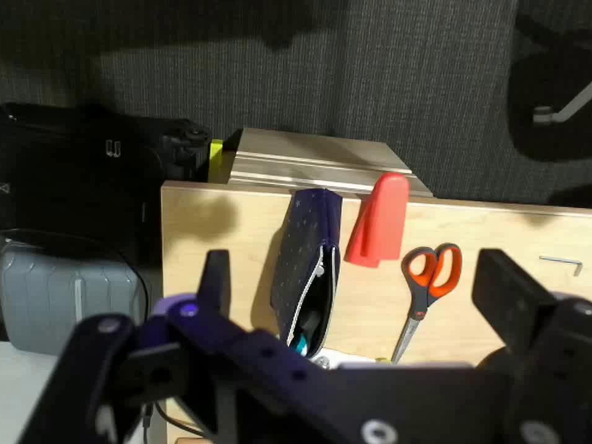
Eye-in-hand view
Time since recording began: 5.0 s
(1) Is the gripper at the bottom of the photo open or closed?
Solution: The gripper is open.
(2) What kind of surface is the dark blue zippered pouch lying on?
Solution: A light wooden surface
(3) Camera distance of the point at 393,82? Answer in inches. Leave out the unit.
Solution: 48.1
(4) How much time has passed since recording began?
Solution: 5.0 s
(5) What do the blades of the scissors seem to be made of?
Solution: Metal
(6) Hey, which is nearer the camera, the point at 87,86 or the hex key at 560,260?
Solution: hex key at 560,260
